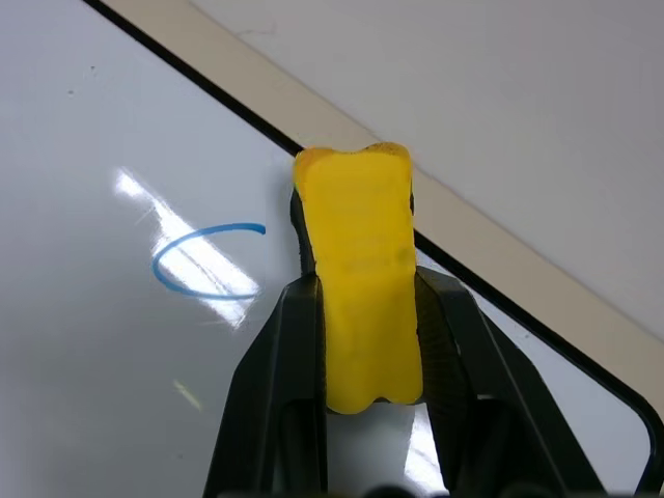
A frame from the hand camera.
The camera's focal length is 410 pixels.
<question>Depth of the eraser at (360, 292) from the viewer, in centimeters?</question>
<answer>9.3 centimeters</answer>
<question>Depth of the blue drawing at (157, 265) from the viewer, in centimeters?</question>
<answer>11.9 centimeters</answer>
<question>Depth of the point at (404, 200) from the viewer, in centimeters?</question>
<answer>10.1 centimeters</answer>
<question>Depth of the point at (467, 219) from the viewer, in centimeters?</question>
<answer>12.9 centimeters</answer>
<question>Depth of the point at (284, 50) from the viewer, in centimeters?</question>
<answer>14.3 centimeters</answer>
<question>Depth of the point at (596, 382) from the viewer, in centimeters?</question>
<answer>11.4 centimeters</answer>
